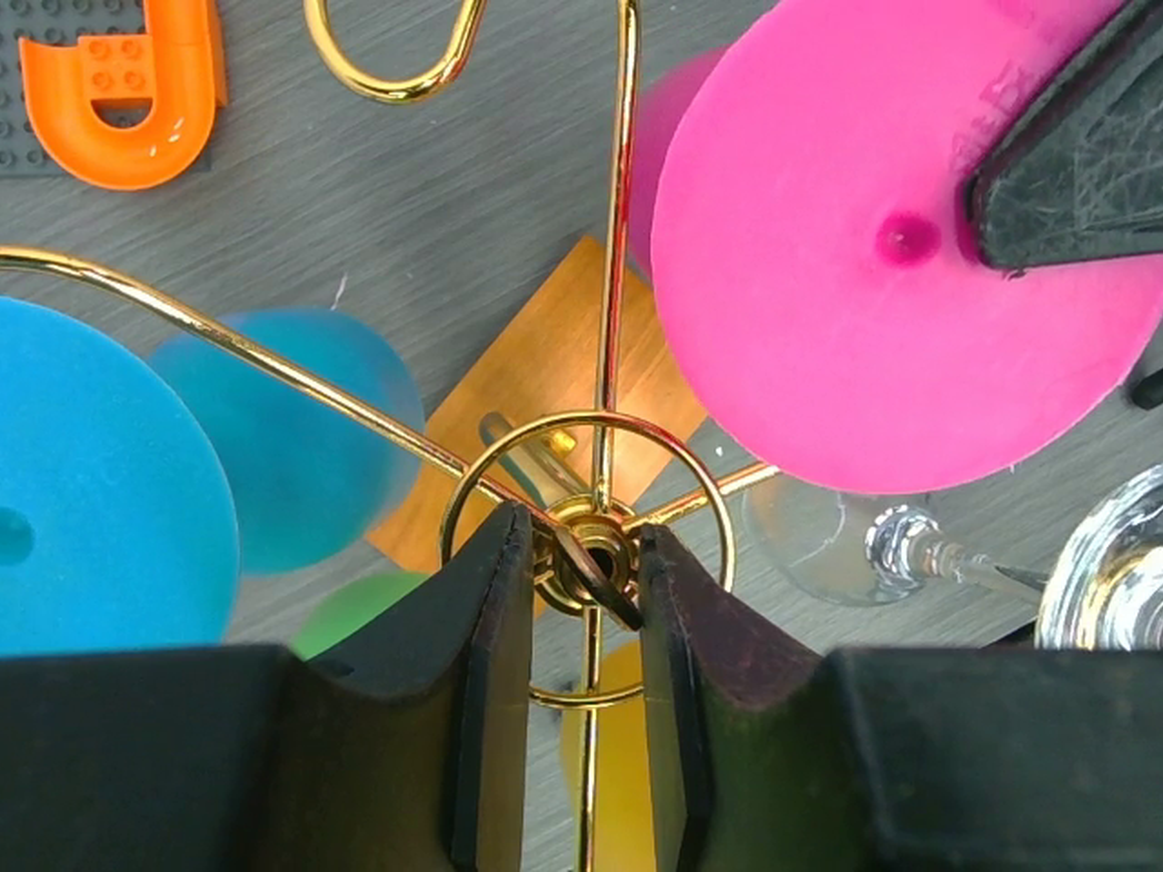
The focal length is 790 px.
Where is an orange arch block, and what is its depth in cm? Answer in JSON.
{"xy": [155, 68], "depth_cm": 41.1}
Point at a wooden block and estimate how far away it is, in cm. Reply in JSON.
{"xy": [529, 380], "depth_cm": 44.6}
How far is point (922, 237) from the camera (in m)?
0.111
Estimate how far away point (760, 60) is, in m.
0.101
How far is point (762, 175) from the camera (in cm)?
10.6
